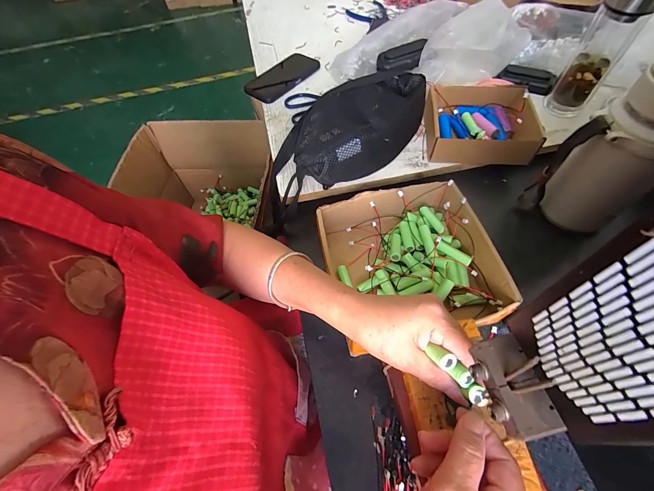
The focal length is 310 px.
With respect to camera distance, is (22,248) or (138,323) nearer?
(22,248)

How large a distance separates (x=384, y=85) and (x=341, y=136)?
124 millimetres

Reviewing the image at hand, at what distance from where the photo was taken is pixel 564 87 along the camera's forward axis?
21.98 inches

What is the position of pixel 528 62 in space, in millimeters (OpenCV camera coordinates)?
(395, -359, 601)

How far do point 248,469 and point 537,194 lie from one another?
50.5 centimetres

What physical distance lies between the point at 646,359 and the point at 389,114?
0.43 metres

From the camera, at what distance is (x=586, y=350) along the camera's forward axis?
0.439ft

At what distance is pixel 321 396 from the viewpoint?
0.36 m

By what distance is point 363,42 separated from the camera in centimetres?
62.5

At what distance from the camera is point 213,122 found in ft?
2.23

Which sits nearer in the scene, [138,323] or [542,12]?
[138,323]

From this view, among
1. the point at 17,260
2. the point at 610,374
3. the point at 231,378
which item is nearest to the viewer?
the point at 610,374

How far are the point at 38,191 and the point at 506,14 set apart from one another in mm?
709

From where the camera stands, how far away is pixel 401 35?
2.091 ft

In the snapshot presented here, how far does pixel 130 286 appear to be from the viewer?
7.93 inches

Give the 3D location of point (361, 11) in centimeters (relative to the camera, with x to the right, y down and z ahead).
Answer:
(9.4, -63.7, 83.4)

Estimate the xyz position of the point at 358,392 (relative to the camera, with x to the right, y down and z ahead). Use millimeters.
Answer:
(37, 174, 362)

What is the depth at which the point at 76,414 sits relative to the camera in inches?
5.32

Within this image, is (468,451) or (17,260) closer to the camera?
(17,260)

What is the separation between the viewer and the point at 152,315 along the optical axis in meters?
0.21

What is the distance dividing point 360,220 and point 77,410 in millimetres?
391

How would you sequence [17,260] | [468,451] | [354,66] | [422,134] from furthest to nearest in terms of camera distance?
[354,66] > [422,134] > [468,451] > [17,260]

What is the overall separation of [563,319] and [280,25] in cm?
93.7
